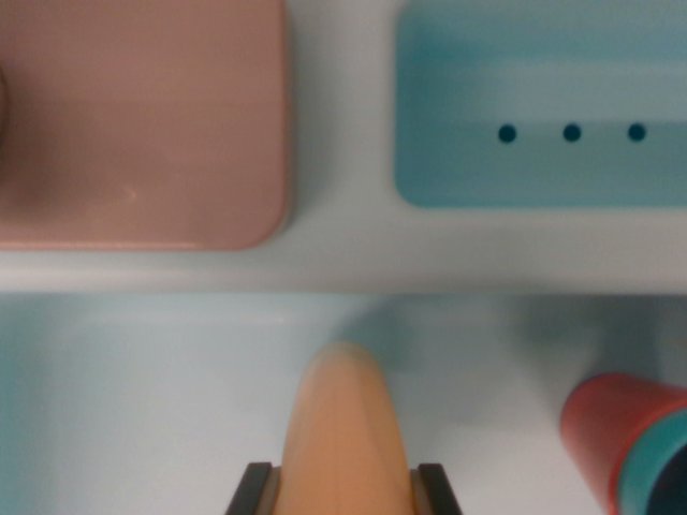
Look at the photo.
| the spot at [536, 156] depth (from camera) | 16.7 cm |
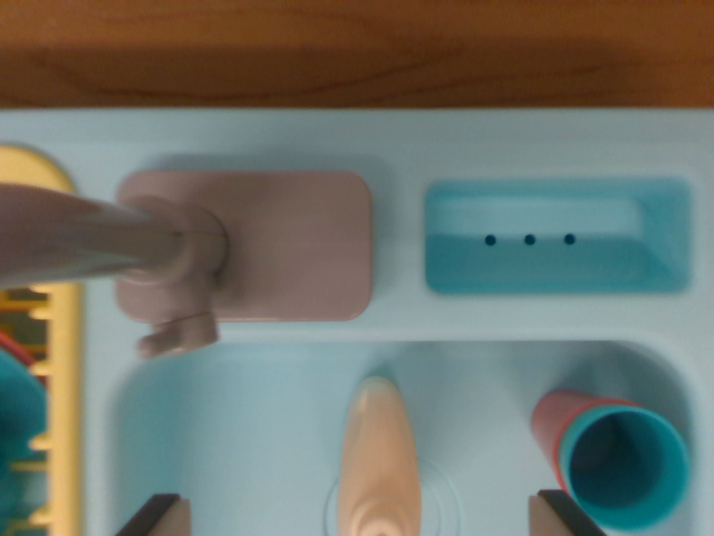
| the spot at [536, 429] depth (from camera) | 28.2 cm |
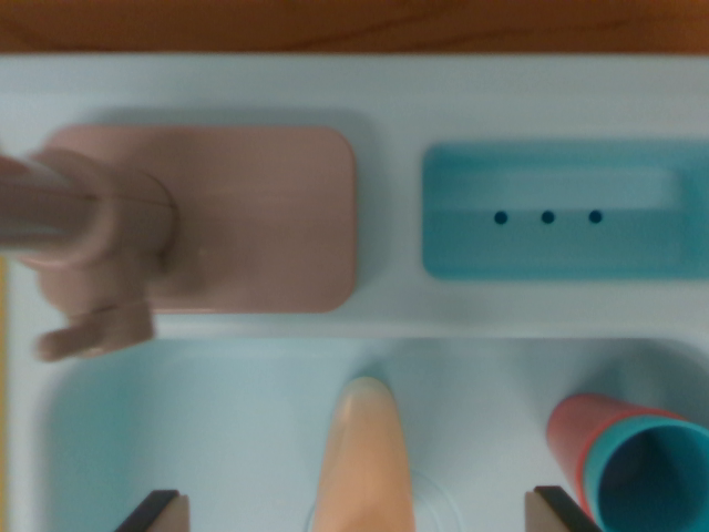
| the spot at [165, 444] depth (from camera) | 25.3 cm |
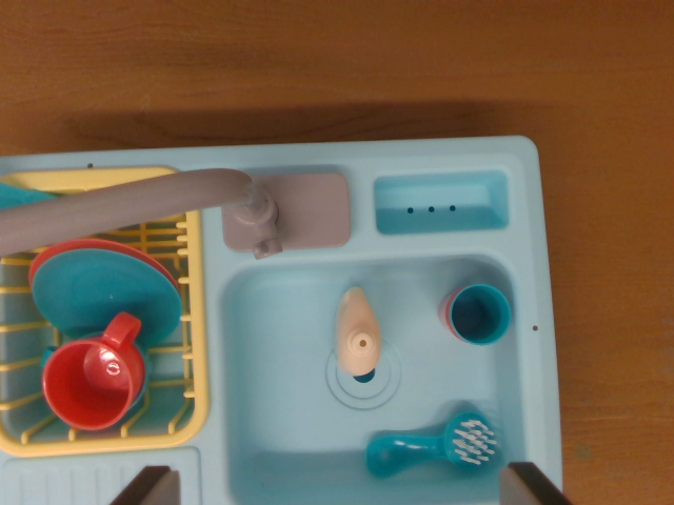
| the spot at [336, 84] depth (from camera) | 54.1 cm |
